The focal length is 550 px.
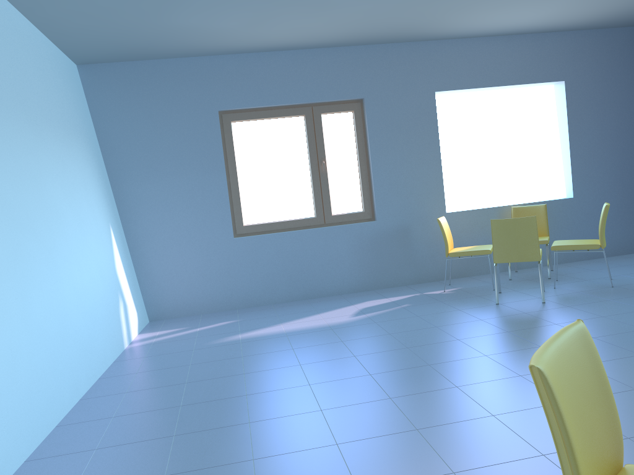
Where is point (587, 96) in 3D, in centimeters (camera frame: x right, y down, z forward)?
(294, -154, 598)

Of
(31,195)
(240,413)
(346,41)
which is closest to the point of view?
(240,413)

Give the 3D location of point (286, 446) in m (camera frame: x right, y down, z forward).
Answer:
(-0.13, 0.89, 2.34)

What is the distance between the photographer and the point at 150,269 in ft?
17.5

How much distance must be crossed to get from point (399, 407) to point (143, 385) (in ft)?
5.44

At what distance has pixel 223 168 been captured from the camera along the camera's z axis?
5396mm

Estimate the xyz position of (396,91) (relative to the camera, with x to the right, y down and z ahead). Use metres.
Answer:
(0.82, -1.50, 5.63)

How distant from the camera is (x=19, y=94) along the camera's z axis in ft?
10.7

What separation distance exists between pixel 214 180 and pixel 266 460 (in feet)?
11.7

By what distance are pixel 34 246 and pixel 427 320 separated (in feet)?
9.04

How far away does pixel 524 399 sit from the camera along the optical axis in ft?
8.38

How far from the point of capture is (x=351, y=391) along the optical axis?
2.89m

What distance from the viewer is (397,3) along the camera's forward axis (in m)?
4.39

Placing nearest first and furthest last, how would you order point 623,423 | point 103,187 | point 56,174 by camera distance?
point 623,423
point 56,174
point 103,187

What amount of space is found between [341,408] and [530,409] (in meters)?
0.87

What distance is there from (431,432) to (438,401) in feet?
1.10

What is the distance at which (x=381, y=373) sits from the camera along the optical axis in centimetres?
312

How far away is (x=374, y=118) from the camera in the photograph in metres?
5.61

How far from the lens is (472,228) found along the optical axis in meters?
5.85

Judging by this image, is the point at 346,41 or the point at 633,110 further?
the point at 633,110

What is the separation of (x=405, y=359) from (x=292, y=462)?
1.31 meters

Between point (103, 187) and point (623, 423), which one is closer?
point (623, 423)

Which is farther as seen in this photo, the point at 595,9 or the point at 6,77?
the point at 595,9
